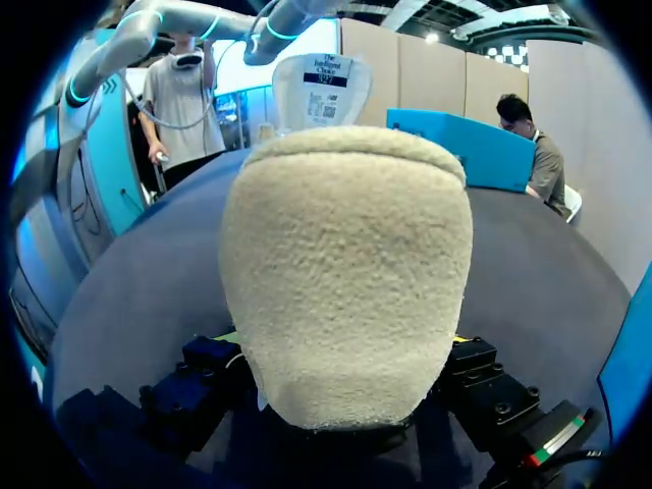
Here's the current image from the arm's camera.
[request] The point at (496, 312) — depth?
1: 13.8 centimeters
2: 9.0 centimeters
[reply] 1
[request] I need to know: is the point at (388, 87) nearer the camera than the point at (506, 232) is?
1: Yes
2: No
[reply] 2
[request] The point at (198, 333) is further than the point at (308, 145) by how much?
1: 3.7 centimeters
2: 1.7 centimeters
3: 8.1 centimeters
[reply] 3
[request] Give me the range from the camera to the point at (197, 351).
1: 14.7 centimeters
2: 9.4 centimeters
3: 3.8 centimeters
4: 6.0 centimeters
[reply] 4
[request] Quick one: depth of the point at (337, 130)?
1: 4.5 centimeters
2: 2.3 centimeters
3: 9.0 centimeters
[reply] 1
[request] How far are the point at (388, 87) and the point at (496, 312) from each other?
1: 118.4 centimeters
2: 211.9 centimeters
[reply] 2
[request] Let me check the distance from the point at (337, 130) to the point at (506, 232).
1: 30.2 centimeters
2: 14.2 centimeters
[reply] 1
